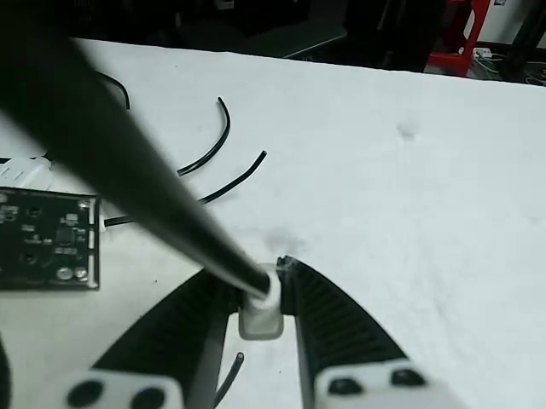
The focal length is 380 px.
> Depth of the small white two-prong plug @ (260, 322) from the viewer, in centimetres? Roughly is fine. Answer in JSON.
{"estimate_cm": 12}
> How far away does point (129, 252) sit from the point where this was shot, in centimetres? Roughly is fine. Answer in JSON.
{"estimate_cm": 25}
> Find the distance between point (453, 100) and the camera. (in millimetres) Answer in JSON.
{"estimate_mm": 408}
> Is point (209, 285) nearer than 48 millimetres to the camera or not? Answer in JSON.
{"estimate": false}
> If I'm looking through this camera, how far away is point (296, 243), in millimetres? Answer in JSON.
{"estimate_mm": 269}
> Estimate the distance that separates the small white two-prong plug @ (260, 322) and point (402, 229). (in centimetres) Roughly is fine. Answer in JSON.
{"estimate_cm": 19}
